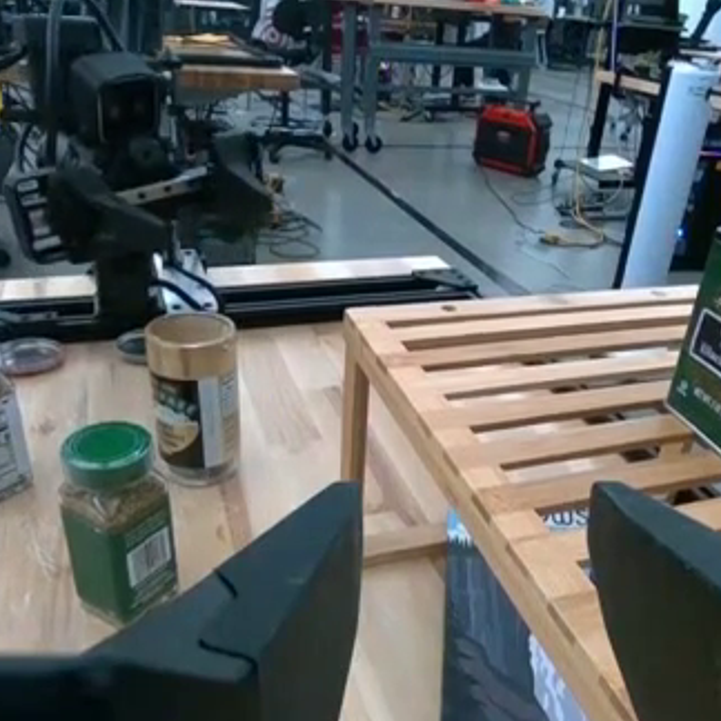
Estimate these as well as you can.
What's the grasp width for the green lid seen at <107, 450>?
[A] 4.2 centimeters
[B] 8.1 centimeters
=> [A] 4.2 centimeters
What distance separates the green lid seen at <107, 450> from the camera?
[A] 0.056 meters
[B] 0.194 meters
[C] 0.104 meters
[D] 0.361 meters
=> [D] 0.361 meters
